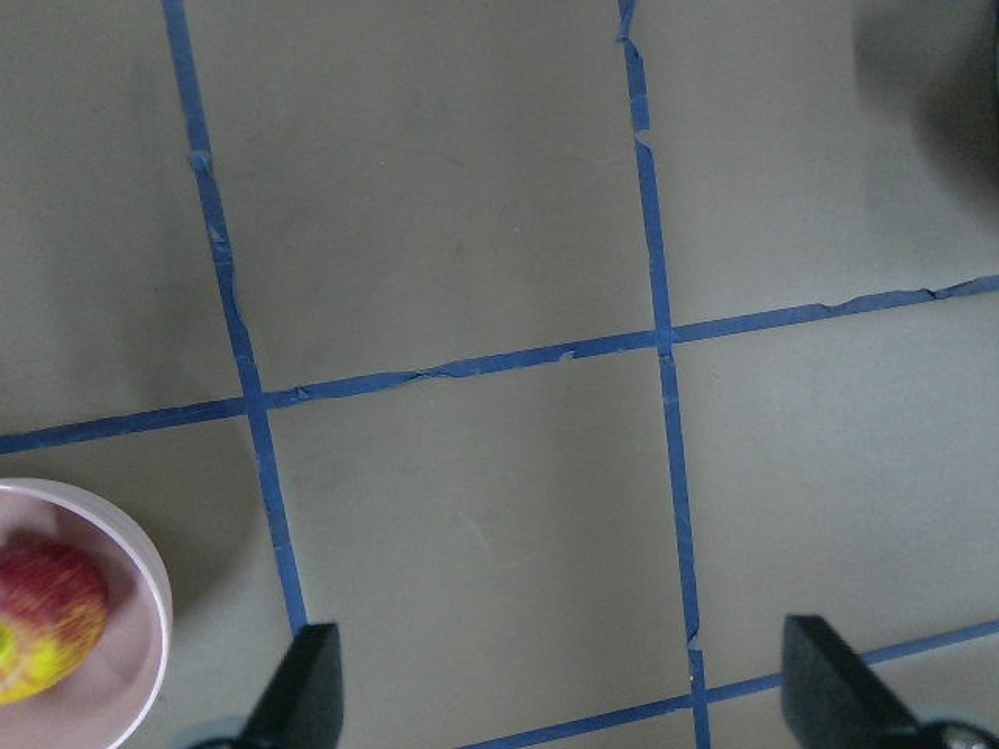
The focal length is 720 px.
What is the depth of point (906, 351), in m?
0.451
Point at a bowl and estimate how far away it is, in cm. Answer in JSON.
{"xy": [95, 709], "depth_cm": 37.9}
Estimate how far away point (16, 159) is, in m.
0.357
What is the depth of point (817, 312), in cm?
43.7
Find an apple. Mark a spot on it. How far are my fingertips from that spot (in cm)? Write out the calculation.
Where the fingertips would meet: at (557, 640), depth ≈ 16.0 cm
Apple: at (53, 592), depth ≈ 35.0 cm
Ahead = object depth - fingertip depth = 35.0 - 16.0 = 19.0 cm
Right of the fingertips ≈ -23.3 cm
Down from the fingertips ≈ 4.9 cm
Total distance = sqrt(ahead^2 + right^2 + down^2) = sqrt(19.0^2 + (-23.3)^2 + 4.9^2) = 30.5 cm
